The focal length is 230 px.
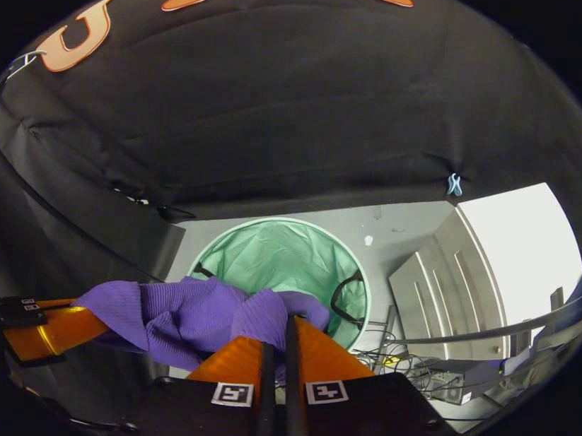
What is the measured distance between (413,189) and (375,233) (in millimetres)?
344

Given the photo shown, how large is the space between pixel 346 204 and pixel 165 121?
94.6 centimetres

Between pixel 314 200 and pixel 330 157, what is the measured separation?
319 mm

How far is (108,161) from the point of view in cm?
64.3

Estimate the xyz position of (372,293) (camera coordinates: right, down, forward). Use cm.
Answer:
(37.9, 38.7, 94.5)

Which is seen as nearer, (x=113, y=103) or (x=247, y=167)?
(x=113, y=103)

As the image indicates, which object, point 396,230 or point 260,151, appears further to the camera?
point 396,230

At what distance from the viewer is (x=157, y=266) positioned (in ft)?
2.96

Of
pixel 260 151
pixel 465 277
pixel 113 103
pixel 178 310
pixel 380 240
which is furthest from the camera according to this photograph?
pixel 380 240

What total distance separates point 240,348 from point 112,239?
0.87 m

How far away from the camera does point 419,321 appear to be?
0.61 m

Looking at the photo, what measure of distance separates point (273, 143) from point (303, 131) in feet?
0.38

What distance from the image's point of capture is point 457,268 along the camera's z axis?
1.371 feet

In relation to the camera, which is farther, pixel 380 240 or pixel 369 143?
pixel 380 240

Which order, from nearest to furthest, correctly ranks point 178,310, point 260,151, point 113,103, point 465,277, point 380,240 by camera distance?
point 178,310, point 465,277, point 113,103, point 260,151, point 380,240

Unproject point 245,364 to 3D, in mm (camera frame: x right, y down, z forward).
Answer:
(-19, 74, 80)

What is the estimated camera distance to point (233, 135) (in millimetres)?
686

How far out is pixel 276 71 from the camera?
1.630 ft

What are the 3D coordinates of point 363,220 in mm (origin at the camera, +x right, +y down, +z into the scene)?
(383, 14, 1164)

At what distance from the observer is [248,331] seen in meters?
0.11

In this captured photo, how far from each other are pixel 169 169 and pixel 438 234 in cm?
92.3

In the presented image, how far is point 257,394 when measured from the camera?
57mm

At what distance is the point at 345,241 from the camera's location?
1.12m
